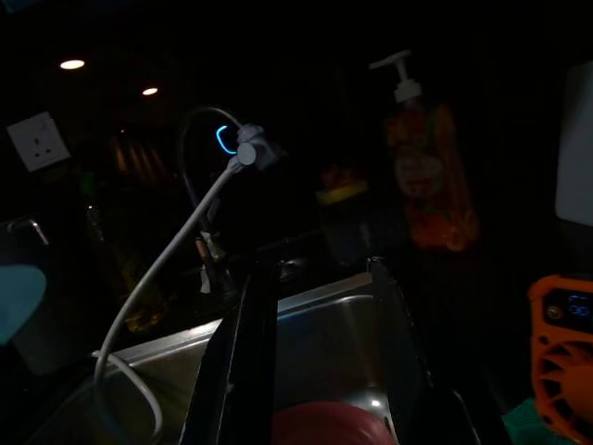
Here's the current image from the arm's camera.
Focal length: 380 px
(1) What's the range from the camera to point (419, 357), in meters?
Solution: 0.067 meters.
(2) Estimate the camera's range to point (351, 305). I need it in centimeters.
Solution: 50.4 centimeters.
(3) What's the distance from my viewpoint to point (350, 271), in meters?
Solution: 0.562 meters.
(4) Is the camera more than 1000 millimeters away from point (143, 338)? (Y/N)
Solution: N.
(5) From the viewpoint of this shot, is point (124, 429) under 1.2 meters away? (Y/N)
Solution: Y.
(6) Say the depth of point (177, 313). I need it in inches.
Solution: 23.3 inches.
